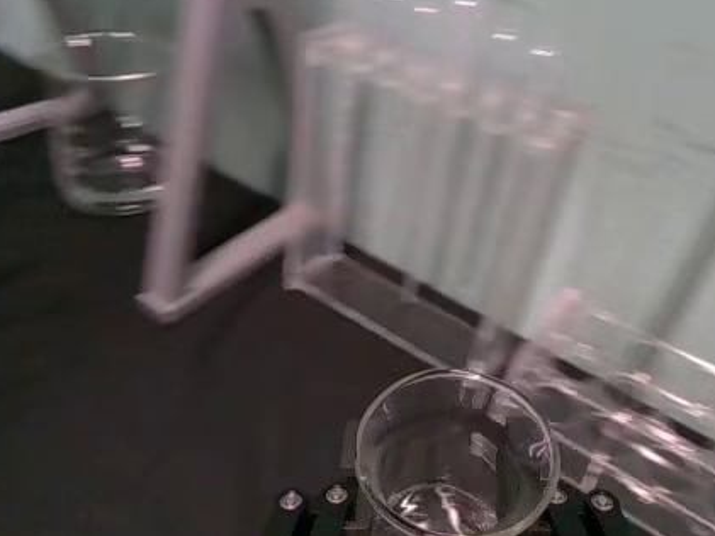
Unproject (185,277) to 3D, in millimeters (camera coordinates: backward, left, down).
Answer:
(-445, 111, 6)

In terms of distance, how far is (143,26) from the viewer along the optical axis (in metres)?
0.60

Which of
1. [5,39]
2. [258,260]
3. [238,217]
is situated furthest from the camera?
[5,39]

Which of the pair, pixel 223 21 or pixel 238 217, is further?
pixel 238 217

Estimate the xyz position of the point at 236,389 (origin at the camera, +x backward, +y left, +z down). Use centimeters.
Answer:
(-40.9, 7.1, 7.2)

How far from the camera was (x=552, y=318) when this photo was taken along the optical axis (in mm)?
393

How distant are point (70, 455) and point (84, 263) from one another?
162mm

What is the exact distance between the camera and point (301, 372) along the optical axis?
42.4cm

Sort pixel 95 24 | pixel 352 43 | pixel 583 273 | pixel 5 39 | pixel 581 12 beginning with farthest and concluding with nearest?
1. pixel 5 39
2. pixel 95 24
3. pixel 583 273
4. pixel 352 43
5. pixel 581 12

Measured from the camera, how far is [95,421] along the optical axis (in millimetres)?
382

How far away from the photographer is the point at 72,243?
499 millimetres

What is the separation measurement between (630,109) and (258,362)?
0.875 ft

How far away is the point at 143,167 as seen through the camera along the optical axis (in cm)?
52.0

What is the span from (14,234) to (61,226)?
32mm

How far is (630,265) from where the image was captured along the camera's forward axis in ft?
1.28

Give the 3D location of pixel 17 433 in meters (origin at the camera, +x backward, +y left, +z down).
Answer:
(-0.372, 0.179, 0.087)

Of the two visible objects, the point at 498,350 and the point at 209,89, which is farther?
the point at 498,350

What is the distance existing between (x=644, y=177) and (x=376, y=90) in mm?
180

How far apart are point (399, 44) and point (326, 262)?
18.4 centimetres

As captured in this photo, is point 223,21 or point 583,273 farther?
point 583,273

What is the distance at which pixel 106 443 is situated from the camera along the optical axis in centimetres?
37.2

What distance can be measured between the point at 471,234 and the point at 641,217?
117mm

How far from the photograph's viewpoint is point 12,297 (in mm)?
450
